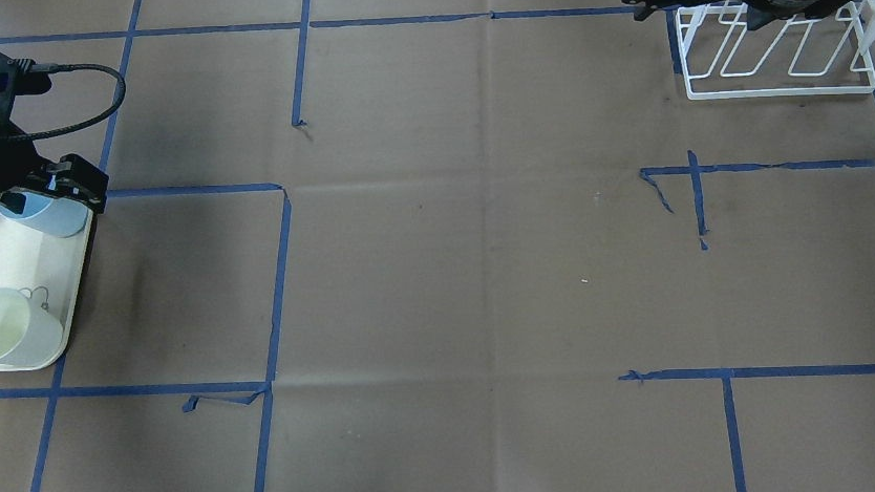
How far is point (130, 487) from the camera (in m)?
0.76
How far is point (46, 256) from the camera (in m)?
0.87
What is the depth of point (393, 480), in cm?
74.8
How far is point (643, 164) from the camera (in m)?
0.88
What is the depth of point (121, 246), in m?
0.87
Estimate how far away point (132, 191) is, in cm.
90.5
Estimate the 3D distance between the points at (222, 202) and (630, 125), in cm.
50.8
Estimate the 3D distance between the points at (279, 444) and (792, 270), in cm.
59.0
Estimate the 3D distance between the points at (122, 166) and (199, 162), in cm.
9.8
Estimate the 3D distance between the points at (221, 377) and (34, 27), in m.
0.59
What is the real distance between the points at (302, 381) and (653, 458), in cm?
37.7
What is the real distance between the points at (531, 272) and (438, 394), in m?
0.17
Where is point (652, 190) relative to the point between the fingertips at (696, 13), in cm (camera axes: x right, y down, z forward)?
3.8, 13.9, 29.4
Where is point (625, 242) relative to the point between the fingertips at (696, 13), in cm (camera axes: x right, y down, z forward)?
0.2, 19.9, 27.0
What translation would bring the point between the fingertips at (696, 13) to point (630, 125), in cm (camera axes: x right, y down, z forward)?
2.0, 5.9, 33.2
